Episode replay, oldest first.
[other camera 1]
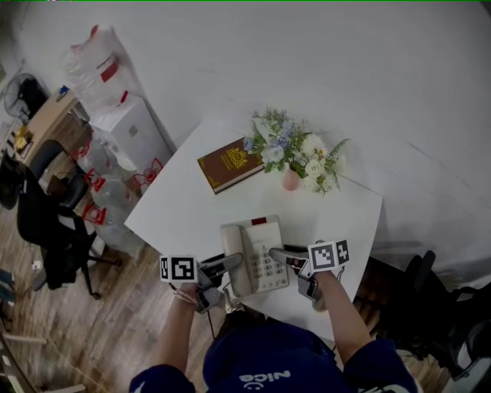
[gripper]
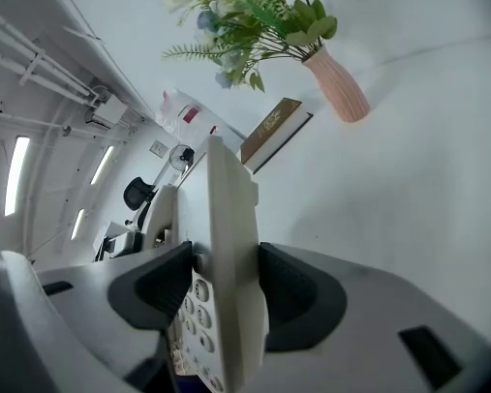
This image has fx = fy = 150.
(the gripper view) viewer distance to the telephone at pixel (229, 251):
9.4 cm
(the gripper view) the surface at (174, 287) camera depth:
8.5 cm
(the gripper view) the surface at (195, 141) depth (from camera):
104.2 cm
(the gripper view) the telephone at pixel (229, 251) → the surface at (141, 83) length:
181.3 cm
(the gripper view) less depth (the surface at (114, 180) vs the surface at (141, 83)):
the surface at (141, 83)
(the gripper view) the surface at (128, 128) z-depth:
342.8 cm
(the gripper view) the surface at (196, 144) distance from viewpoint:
106.8 cm
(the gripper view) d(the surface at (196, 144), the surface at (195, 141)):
3.0 cm
